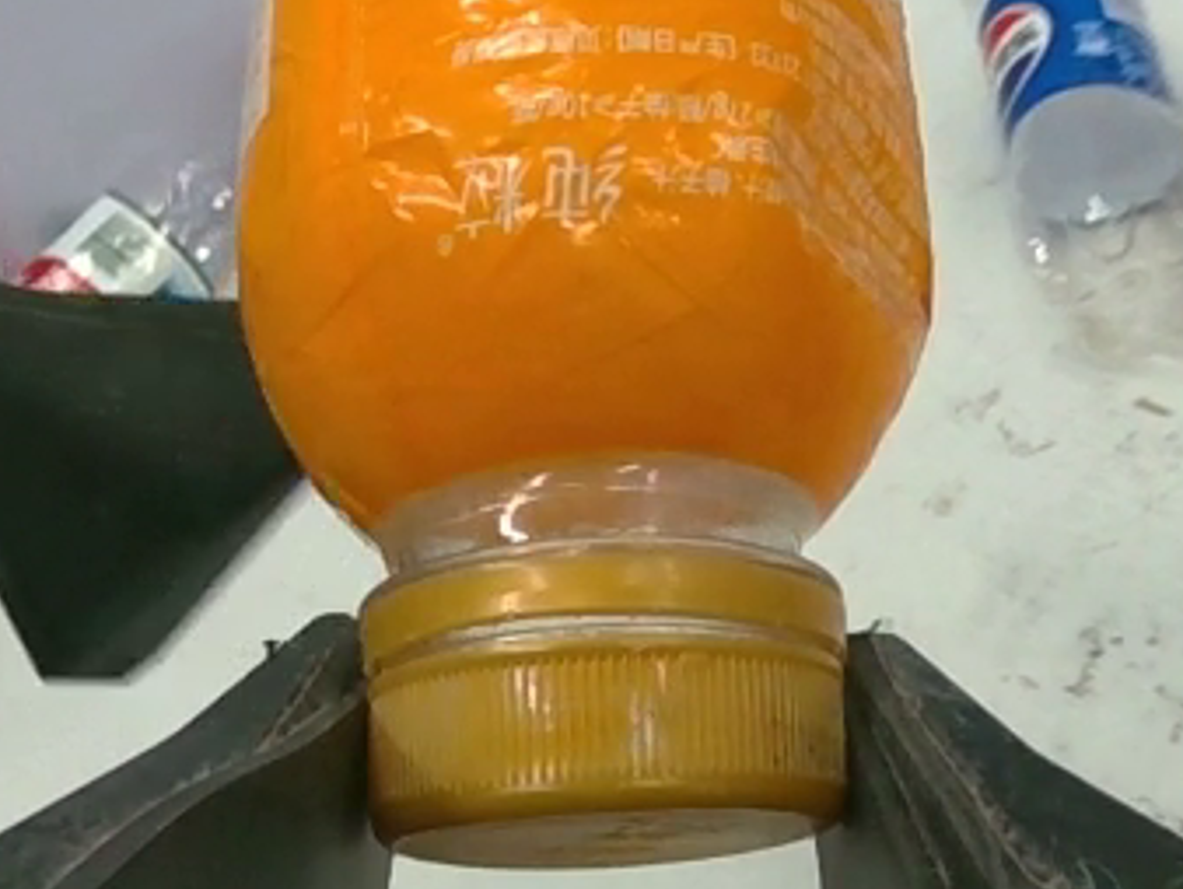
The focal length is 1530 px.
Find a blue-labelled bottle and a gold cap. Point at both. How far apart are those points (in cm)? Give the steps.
Blue-labelled bottle: pixel (1107, 155), depth ≈ 47.7 cm
Gold cap: pixel (600, 673), depth ≈ 10.9 cm
Offset in the image plane ≈ 18.8 cm
Depth offset = 47.7 − 10.9 = 36.8 cm
Total distance = √(offset in the image plane² + depth offset²) = √(18.8² + 36.8²) = 41.3 cm
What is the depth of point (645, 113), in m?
0.111
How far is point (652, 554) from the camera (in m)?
0.112
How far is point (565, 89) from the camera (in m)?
0.111
